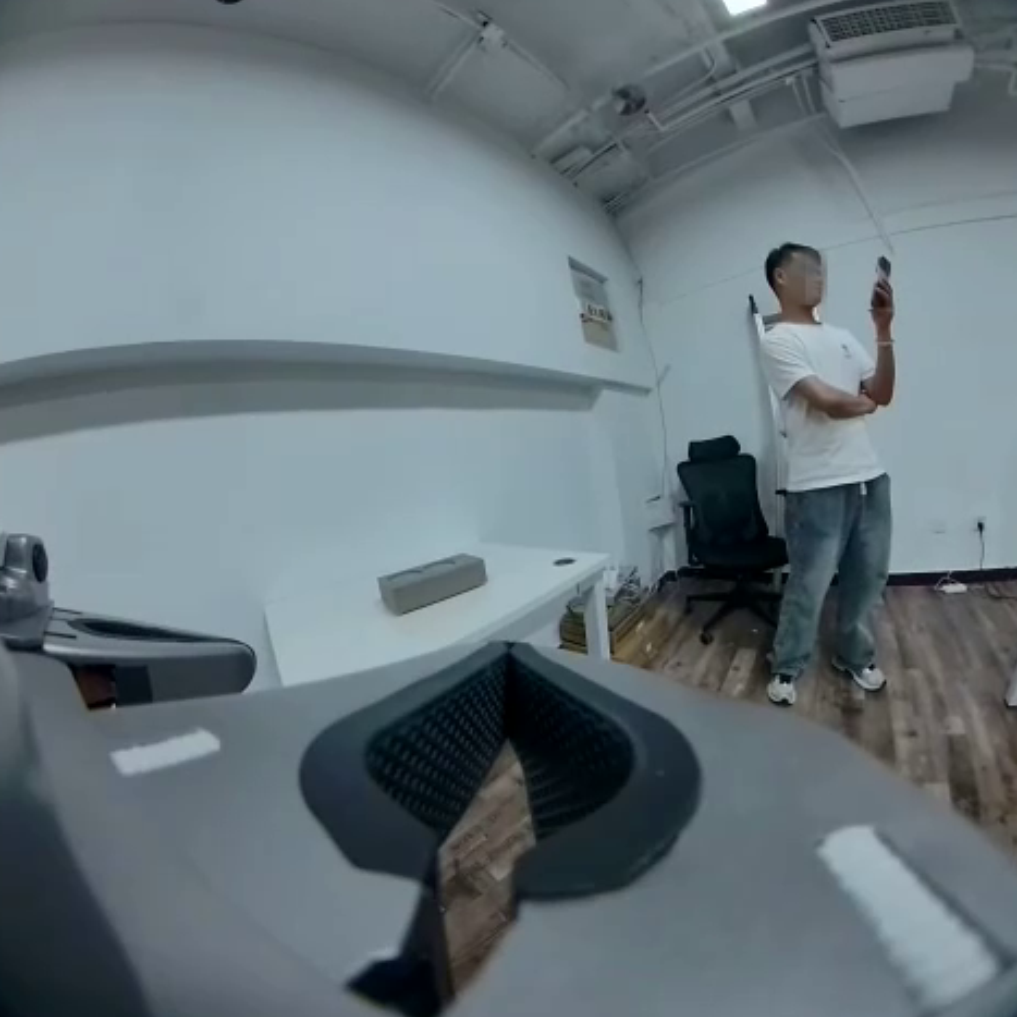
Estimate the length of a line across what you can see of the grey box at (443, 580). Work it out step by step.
Actual size ≈ 26.3 cm
Edge pixels: (381, 599), (483, 568)
Size in pixels = √((483 − 381)² + (599 − 568)²) = 107 px
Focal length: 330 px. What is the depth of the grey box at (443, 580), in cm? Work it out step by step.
Depth = focal length × actual size ÷ size in pixels = 330 × 26.3 ÷ 107 = 81.1 cm
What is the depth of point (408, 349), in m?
1.045
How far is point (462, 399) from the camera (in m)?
1.389
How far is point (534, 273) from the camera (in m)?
1.547
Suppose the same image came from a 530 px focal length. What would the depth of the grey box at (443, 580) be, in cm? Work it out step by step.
Depth = focal length × actual size ÷ size in pixels = 530 × 26.3 ÷ 107 = 130.3 cm
